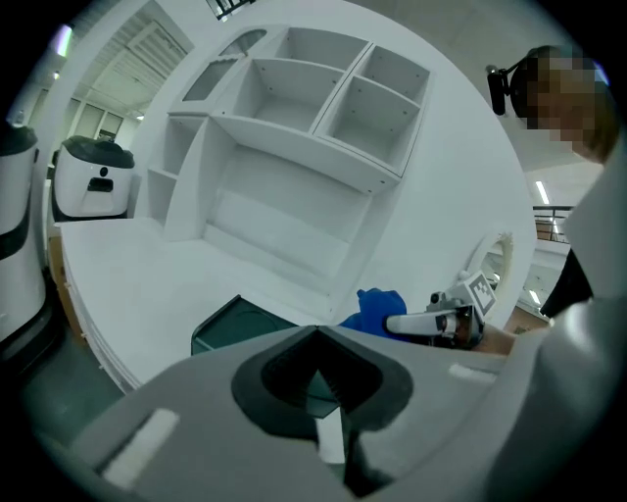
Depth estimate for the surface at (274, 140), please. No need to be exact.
18 in

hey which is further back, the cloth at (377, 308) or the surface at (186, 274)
The surface at (186, 274)

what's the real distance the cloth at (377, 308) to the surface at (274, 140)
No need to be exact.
23 in

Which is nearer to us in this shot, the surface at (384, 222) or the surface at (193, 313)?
The surface at (193, 313)

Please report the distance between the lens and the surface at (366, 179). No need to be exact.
19 in

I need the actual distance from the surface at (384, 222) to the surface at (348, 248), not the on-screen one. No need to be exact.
10 in

